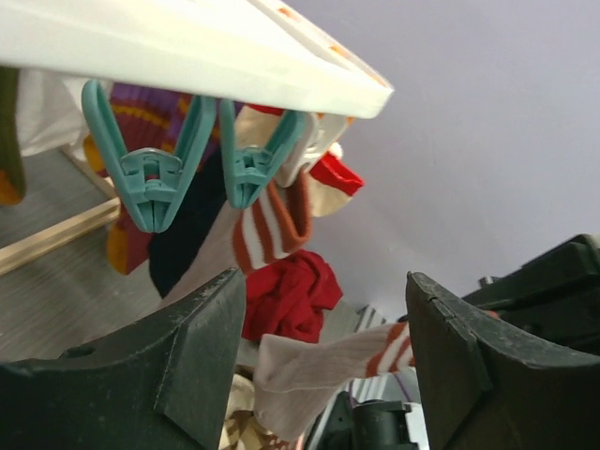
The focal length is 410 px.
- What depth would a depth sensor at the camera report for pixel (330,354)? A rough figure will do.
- 27 centimeters
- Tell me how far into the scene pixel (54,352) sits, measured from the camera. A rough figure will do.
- 47 centimeters
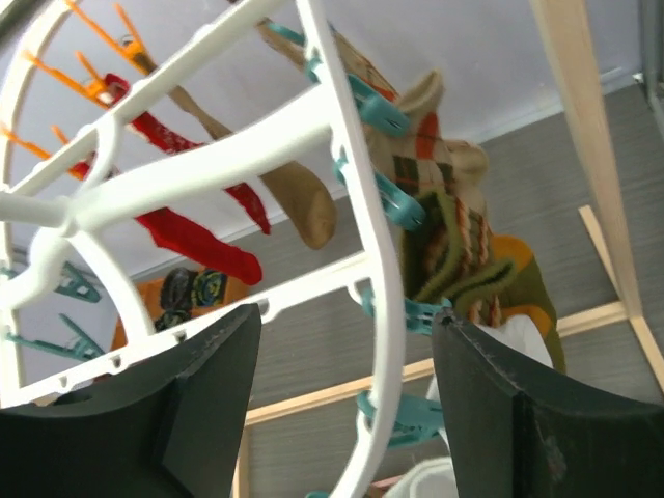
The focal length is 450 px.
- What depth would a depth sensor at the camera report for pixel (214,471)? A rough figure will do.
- 10 centimeters
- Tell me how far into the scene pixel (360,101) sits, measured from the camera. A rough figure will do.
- 22 centimeters
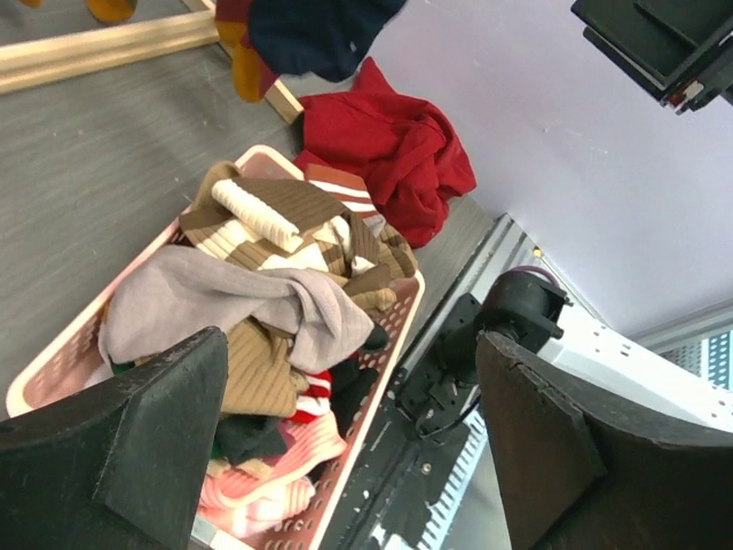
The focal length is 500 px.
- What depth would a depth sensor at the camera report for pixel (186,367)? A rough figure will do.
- 11 centimeters
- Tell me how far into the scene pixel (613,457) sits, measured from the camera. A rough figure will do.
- 7 centimeters
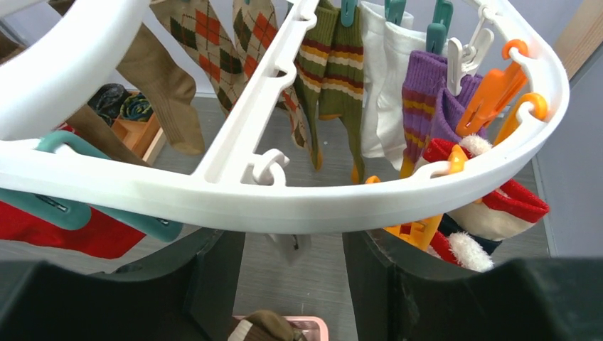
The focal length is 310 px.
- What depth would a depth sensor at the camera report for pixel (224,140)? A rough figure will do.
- 11 centimeters
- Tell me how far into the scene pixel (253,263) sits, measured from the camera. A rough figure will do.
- 55 centimeters
